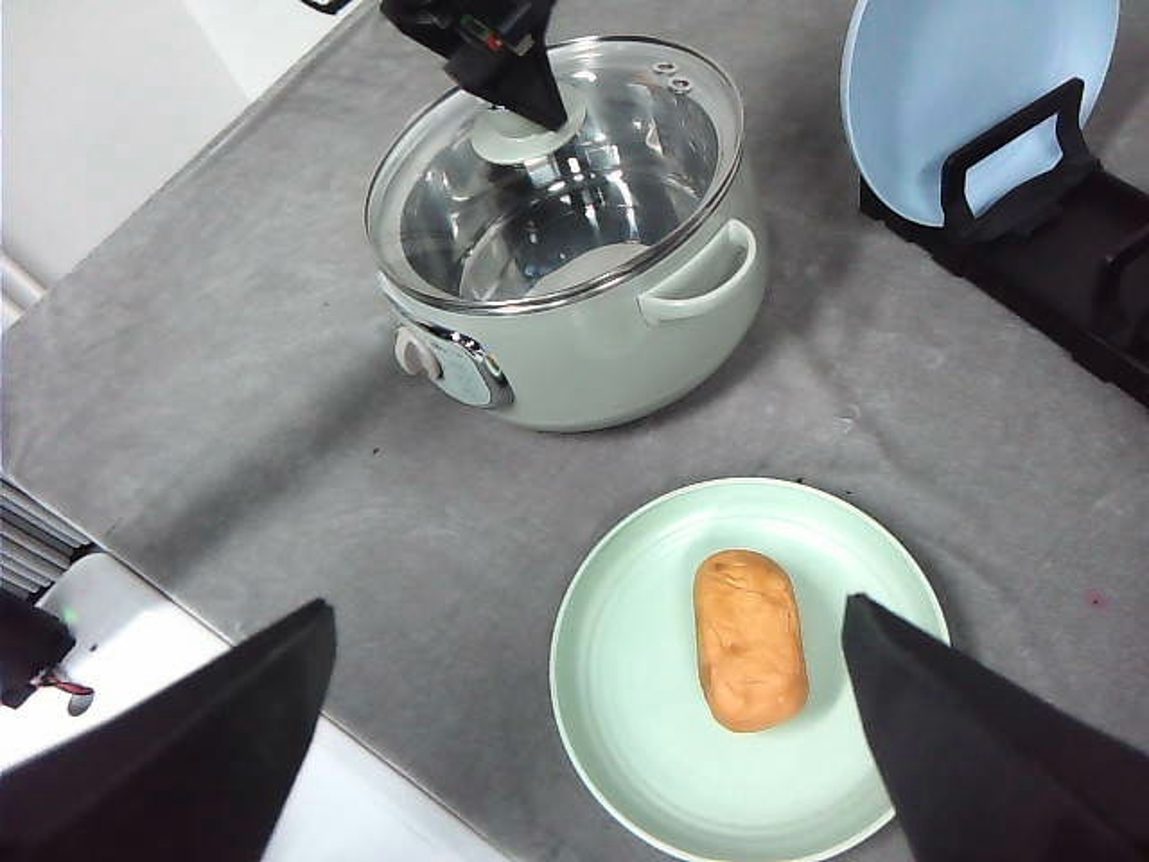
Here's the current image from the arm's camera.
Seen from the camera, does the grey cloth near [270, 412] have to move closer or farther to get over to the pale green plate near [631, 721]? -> Closer.
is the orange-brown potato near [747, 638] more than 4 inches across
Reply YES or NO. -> NO.
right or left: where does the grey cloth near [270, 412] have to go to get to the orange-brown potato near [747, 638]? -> Right.
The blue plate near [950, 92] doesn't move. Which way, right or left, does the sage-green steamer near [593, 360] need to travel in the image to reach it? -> Right.
